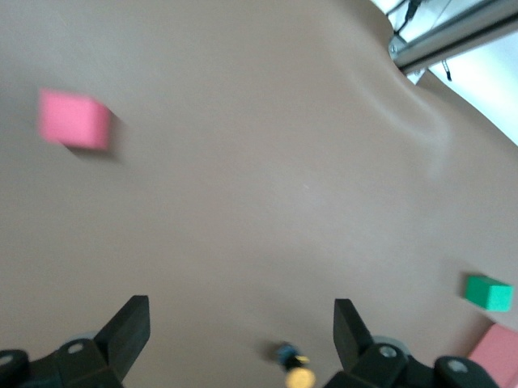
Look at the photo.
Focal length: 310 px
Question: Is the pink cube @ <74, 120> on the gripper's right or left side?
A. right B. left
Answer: B

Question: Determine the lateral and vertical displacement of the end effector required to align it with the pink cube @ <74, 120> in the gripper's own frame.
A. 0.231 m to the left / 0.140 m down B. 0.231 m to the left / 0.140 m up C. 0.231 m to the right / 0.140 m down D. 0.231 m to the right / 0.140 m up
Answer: B

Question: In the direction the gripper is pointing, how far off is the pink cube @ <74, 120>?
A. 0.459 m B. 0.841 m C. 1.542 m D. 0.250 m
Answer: D

